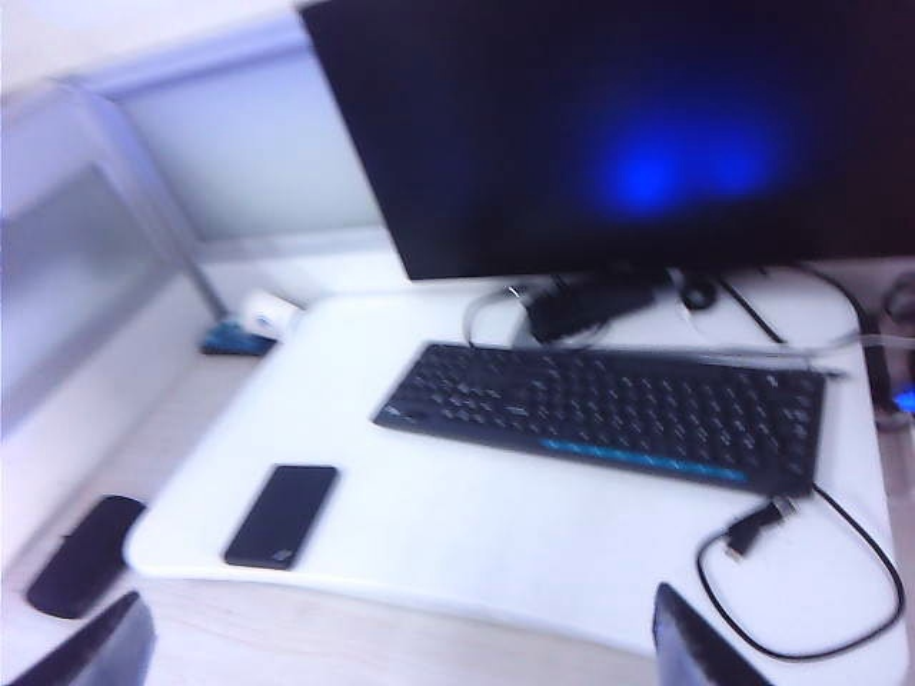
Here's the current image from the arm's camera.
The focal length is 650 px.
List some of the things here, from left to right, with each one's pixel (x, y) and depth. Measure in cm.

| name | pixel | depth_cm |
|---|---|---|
| black smartphone | [89, 559] | 75.1 |
| blue object | [226, 337] | 107.5 |
| black smartphone | [273, 532] | 64.6 |
| black computer monitor | [491, 137] | 64.5 |
| black USB cable | [741, 536] | 51.0 |
| black keyboard | [752, 429] | 56.4 |

